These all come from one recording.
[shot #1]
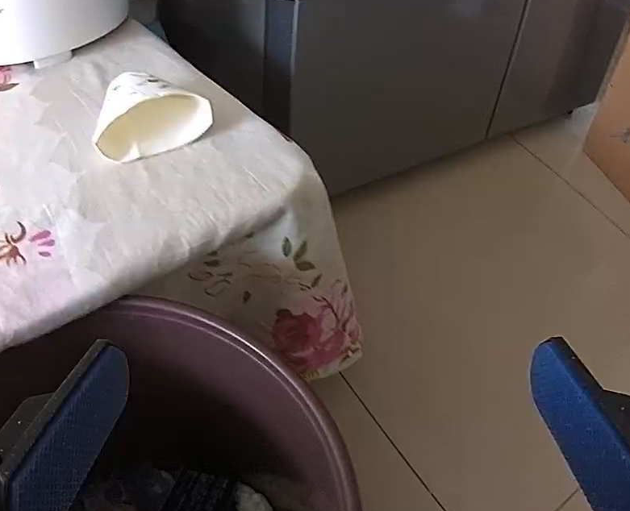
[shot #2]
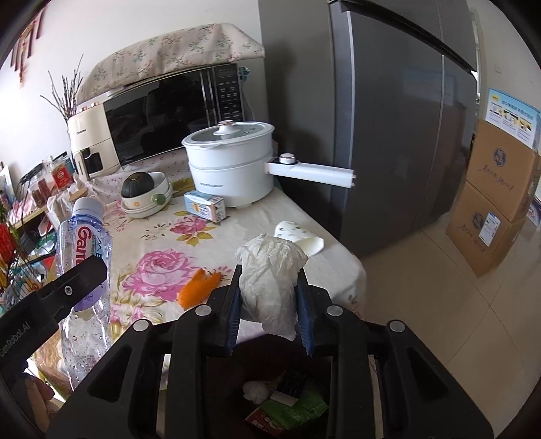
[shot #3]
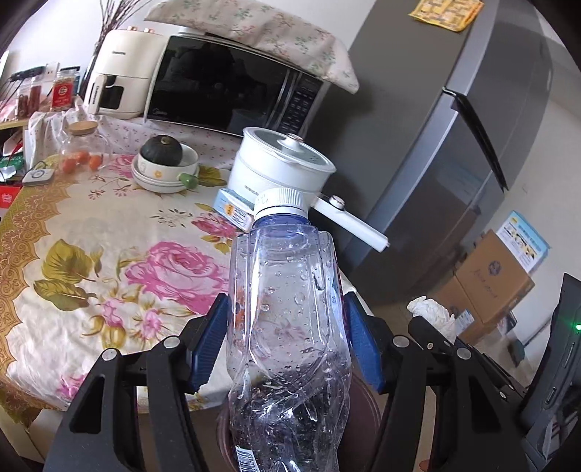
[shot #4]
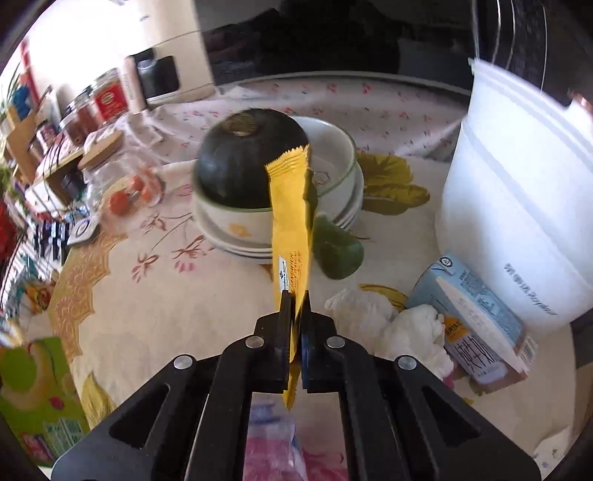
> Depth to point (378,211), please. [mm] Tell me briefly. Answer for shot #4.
It's roughly 238 mm from the lens.
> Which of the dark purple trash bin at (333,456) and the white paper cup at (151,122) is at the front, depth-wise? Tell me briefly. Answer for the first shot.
Pretty sure it's the dark purple trash bin.
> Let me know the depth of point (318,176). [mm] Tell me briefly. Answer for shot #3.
Close to 473 mm.
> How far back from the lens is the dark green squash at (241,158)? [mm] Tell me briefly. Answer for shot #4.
The camera is 158 mm from the dark green squash at (241,158).
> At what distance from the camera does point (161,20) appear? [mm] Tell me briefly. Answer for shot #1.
About 830 mm.
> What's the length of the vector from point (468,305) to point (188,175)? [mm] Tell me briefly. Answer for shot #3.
approx 1177 mm
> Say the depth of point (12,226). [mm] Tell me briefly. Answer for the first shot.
I'd say 286 mm.
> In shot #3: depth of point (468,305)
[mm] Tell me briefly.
It's about 774 mm away.
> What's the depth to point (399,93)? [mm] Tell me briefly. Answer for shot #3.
510 mm, roughly.
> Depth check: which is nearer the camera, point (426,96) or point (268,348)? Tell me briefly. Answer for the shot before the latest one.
Point (268,348) sits closer.
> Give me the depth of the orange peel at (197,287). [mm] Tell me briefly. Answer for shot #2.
The orange peel at (197,287) sits about 310 mm away.
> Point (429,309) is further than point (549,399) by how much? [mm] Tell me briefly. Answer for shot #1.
It's 555 mm farther away.
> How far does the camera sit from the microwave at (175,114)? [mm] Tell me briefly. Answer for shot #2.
Roughly 538 mm.
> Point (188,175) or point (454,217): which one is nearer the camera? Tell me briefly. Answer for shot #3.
Point (188,175), it seems.
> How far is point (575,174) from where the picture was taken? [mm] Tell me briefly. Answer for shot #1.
Roughly 887 mm from the viewpoint.
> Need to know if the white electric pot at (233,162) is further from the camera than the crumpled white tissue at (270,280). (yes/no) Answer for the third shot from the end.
yes
